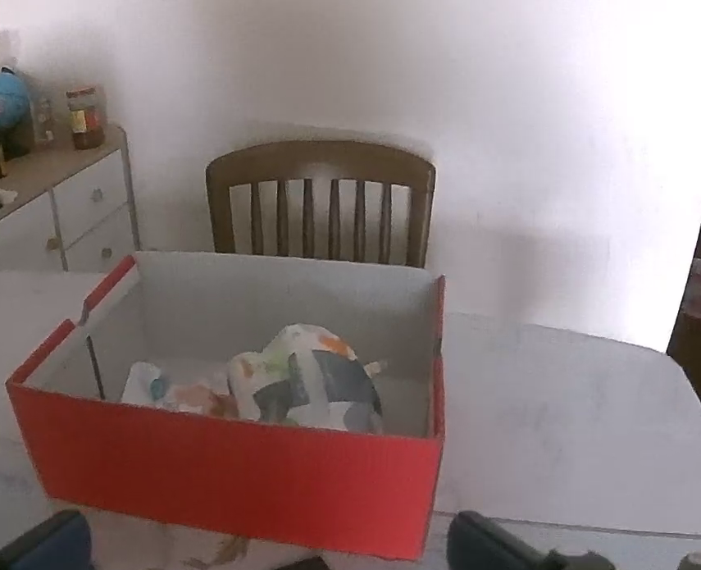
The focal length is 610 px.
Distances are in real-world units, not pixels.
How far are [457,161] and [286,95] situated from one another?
369 millimetres

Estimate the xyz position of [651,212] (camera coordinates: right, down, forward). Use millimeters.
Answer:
(643, -171, 1189)

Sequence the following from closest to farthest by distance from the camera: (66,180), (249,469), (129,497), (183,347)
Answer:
1. (249,469)
2. (129,497)
3. (183,347)
4. (66,180)

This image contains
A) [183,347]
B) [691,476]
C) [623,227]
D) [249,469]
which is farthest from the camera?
[623,227]

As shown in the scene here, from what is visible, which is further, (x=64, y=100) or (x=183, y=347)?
(x=64, y=100)

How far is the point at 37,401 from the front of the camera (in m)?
0.343

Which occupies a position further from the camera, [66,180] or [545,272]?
[545,272]

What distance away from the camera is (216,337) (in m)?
0.552

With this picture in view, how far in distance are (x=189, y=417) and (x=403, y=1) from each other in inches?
39.75

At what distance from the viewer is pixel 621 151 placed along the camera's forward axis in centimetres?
114.9

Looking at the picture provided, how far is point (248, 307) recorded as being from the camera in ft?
1.756

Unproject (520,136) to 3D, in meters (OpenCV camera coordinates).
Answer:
(0.344, -0.304, 1.179)

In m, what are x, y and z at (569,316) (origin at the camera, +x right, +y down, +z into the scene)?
(0.500, 0.060, 1.333)

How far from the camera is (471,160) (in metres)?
1.220

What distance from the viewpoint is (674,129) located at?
1101mm

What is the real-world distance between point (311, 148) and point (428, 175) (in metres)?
0.234

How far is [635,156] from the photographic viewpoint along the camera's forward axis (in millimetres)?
1145

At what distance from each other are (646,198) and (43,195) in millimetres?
1187

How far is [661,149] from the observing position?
112.6 centimetres

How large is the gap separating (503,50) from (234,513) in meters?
1.029

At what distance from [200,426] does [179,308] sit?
0.230 metres

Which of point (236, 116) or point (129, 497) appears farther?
point (236, 116)

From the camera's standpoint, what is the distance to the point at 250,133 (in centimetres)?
126.6
